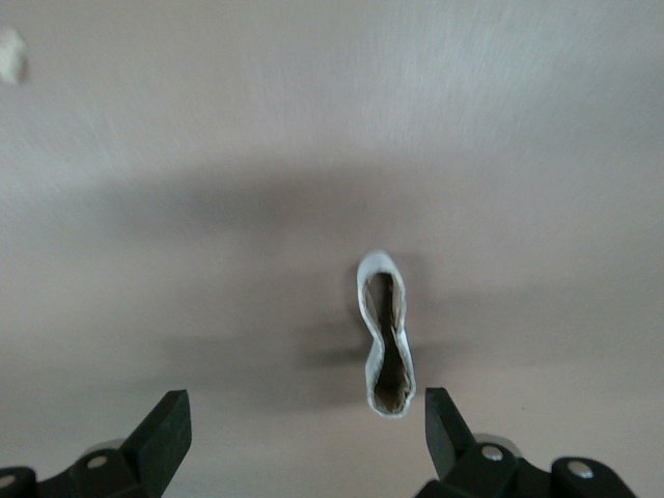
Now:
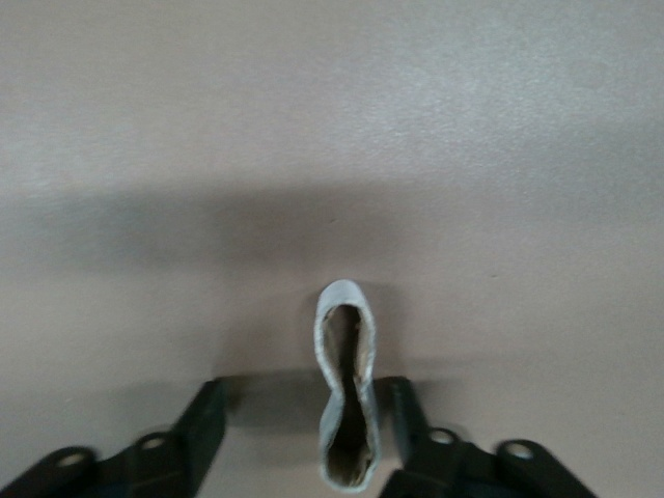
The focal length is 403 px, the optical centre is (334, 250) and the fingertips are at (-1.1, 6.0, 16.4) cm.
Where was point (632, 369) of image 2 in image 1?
[623, 308]
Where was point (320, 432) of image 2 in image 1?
[366, 371]
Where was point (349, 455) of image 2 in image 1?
[390, 393]
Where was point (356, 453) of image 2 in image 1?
[396, 390]
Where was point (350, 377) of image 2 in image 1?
[388, 328]
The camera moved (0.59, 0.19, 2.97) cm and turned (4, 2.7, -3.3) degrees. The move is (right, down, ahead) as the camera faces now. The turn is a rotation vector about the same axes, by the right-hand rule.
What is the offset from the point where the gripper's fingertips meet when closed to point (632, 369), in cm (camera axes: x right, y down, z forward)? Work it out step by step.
Match in image 1: (623, 308)
Lens distortion: small
Without the rotation = (623, 308) rotated by (-4, -2.7, 3.3) degrees = (594, 351)
Shift in x = 594 − 632 = -38 px
Pixels from centre = 594 − 334 = 260 px
Depth = (focal length × move right − pixels from centre × move ahead) / shift = (403 × 0.59 − 260 × 2.97) / (-38) = (237.77 − 772.2) / (-38) = -534.43 / (-38) = 14.1 cm
Right of the camera ≈ 10.6 cm
Down from the camera ≈ 4.2 cm
Offset = (right, down, depth) − fingertips = (10.6, 4.2, 14.1) − (-1.1, 6.0, 16.4) = (11.7, -1.8, -2.3) cm
Would closing now pinch that exact spot? no
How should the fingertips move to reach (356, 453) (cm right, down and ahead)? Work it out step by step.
Match in image 1: (396, 390)
Lens distortion: small
Without the rotation = (396, 390) rotated by (-4, -2.7, 3.3) degrees = (369, 424)
Shift in y = 424 − 453 = -29 px
Pixels from centre = 424 − 250 = 174 px
Depth = (focal length × move down − pixels from centre × move ahead) / shift = (403 × 0.19 − 174 × 2.97) / (-29) = (76.57 − 516.78) / (-29) = -440.21 / (-29) = 15.2 cm
Right of the camera = (x − centre x) × depth / focal length = (356 − 334) × 15.2 / 403 = 0.8 cm
Down from the camera = (y − centre y) × depth / focal length = (453 − 250) × 15.2 / 403 = 7.7 cm
Offset = (right, down, depth) − fingertips = (0.8, 7.7, 15.2) − (-1.1, 6.0, 16.4) = (1.9, 1.7, -1.2) cm
Would closing now pinch that exact spot? maybe
